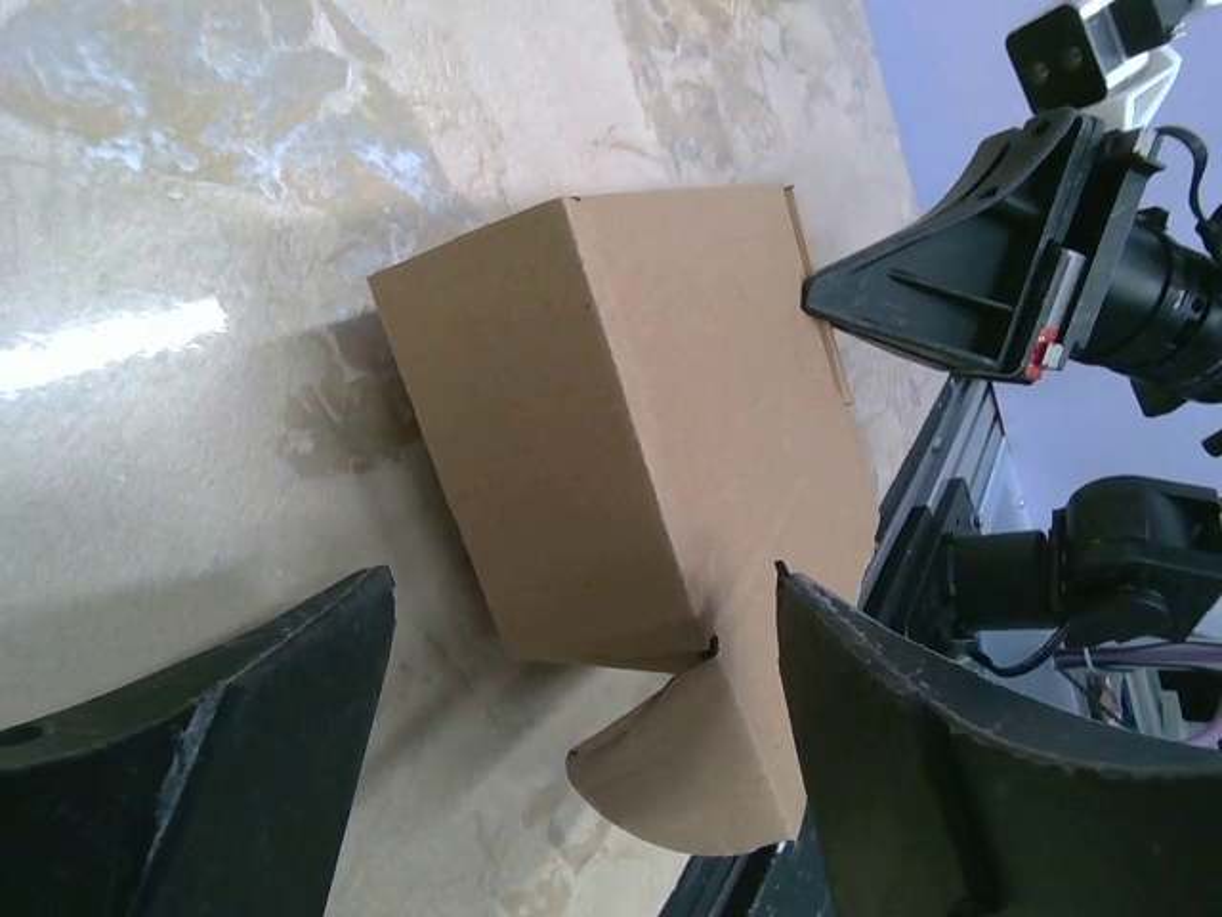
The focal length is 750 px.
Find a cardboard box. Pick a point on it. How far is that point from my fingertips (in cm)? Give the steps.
Where the fingertips would meet: at (582, 587), depth ≈ 14.8 cm
Cardboard box: at (625, 390), depth ≈ 13.9 cm
Forward = object depth − fingertip depth = 13.9 − 14.8 = -0.9 cm
Right of the fingertips ≈ 0.9 cm
Down from the fingertips ≈ -3.8 cm
Straight-line distance = √(forward² + right² + down²) = √((-0.9)² + 0.9² + (-3.8)²) = 4.0 cm
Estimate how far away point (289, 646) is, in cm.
10.1
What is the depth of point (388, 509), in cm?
18.3
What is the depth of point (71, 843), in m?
0.061
